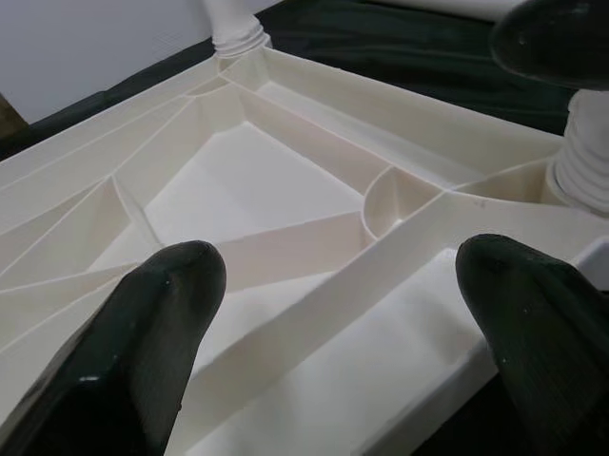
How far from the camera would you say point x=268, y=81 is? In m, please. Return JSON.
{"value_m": 0.325}

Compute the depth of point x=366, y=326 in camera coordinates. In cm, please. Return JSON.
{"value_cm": 14.3}

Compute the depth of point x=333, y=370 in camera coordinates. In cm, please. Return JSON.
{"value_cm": 13.4}

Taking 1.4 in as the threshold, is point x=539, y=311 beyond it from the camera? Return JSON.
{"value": true}

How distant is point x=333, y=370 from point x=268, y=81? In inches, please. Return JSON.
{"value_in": 10.4}

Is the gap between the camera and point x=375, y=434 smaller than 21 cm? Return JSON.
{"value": true}

